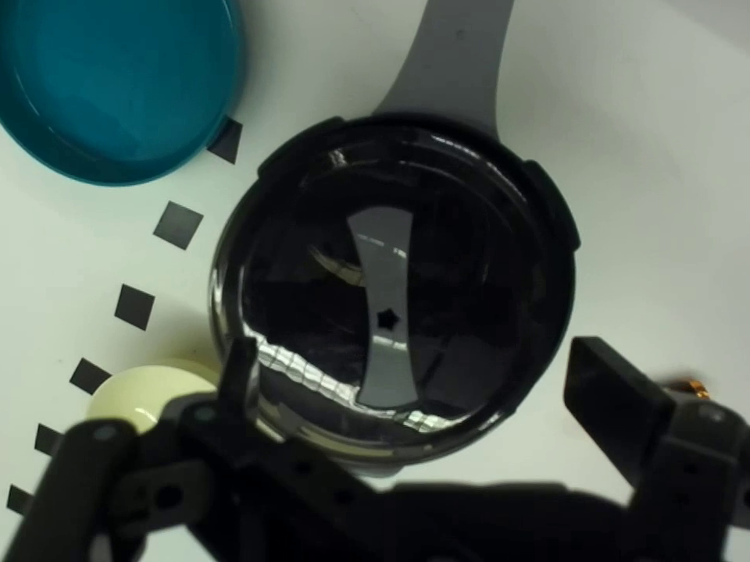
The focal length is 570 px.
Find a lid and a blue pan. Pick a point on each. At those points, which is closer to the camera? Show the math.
Lid: pixel (312, 327), depth ≈ 18.3 cm
Blue pan: pixel (109, 85), depth ≈ 25.6 cm
Compare the depths: 18.3 < 25.6
Closer to the camera: lid
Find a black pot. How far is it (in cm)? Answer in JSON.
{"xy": [453, 63], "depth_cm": 16.7}
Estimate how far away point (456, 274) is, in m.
0.172
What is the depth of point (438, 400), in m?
0.185
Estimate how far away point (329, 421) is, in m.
0.193
